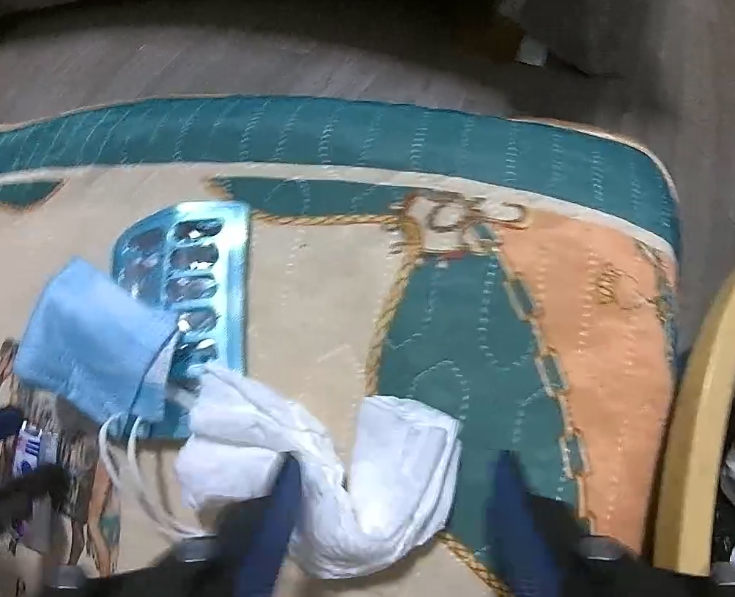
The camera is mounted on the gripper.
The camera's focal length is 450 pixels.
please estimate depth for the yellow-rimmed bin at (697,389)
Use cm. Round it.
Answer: 11
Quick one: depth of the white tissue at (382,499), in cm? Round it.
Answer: 12
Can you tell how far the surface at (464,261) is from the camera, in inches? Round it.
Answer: 6
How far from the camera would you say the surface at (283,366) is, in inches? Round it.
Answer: 6
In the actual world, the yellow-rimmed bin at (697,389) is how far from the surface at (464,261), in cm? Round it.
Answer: 9
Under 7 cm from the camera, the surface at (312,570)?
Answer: No
